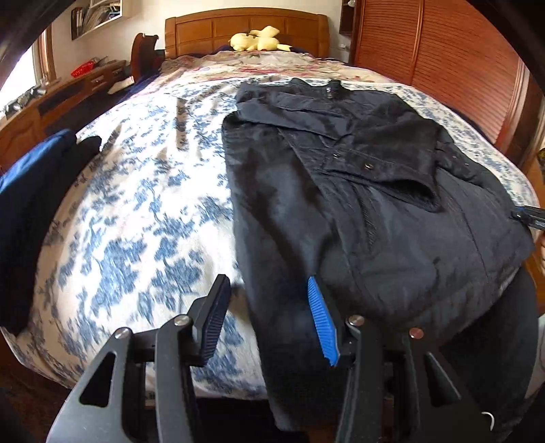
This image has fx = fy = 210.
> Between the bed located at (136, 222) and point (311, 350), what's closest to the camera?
point (311, 350)
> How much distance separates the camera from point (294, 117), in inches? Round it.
about 13 inches
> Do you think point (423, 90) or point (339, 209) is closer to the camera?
point (339, 209)
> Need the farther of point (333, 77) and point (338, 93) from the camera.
point (333, 77)
